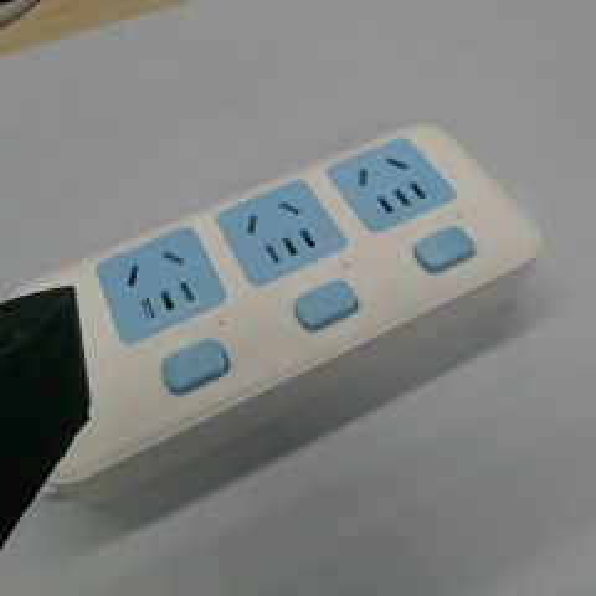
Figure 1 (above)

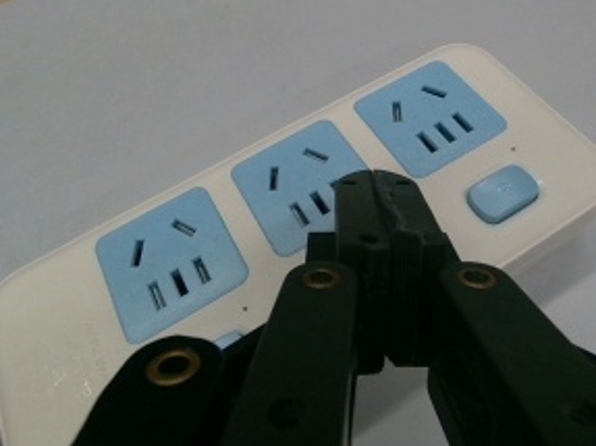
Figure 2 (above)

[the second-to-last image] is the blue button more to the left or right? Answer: Left.
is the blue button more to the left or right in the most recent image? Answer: Right.
